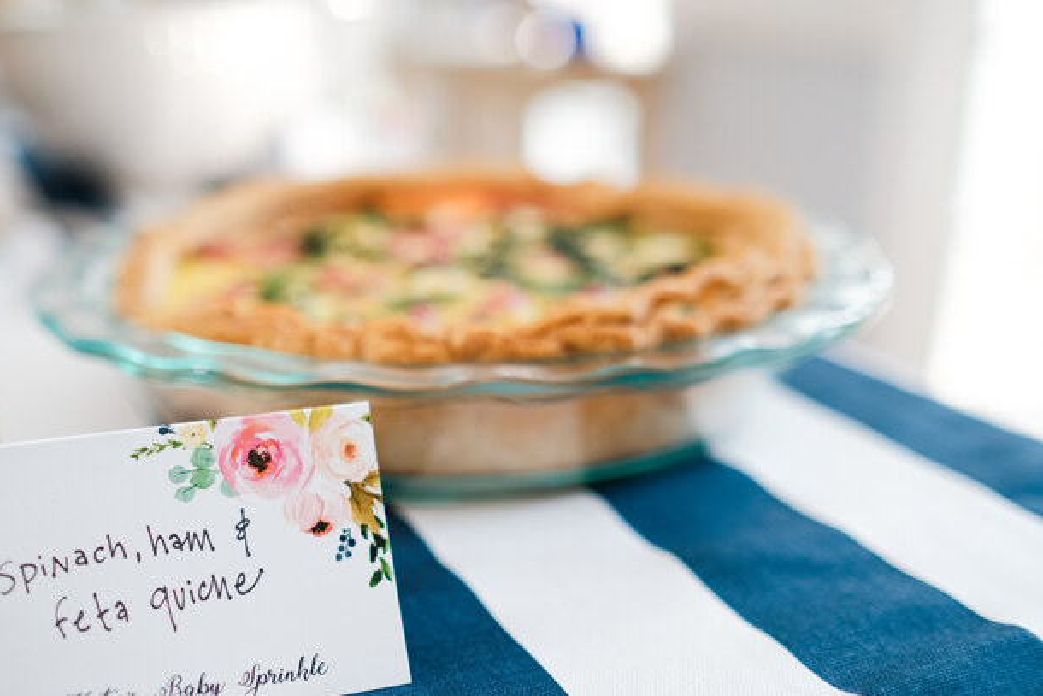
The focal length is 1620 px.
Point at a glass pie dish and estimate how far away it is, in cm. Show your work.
Location: (479, 401)
Edges: (41, 318), (876, 312)
Apparent size = √((876 − 41)² + (318 − 312)²) = 835 px
Physical size ≈ 22.3 cm
Depth = focal length × physical size / apparent size = 1620 × 22.3 / 835 = 43.3 cm
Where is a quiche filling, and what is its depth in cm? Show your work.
Location: (428, 267)
Edges: (171, 277), (710, 252)
Apparent size = √((710 − 171)² + (277 − 252)²) = 540 px
Physical size ≈ 19.1 cm
Depth = focal length × physical size / apparent size = 1620 × 19.1 / 540 = 57.3 cm
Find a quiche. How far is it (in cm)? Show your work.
Location: (465, 269)
Edges: (122, 274), (809, 259)
Apparent size = √((809 − 122)² + (274 − 259)²) = 687 px
Physical size ≈ 23.7 cm
Depth = focal length × physical size / apparent size = 1620 × 23.7 / 687 = 55.9 cm
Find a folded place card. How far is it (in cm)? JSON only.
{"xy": [171, 575], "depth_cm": 36.1}
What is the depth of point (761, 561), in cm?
41.8
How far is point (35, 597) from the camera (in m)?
0.35
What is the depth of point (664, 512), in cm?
44.4
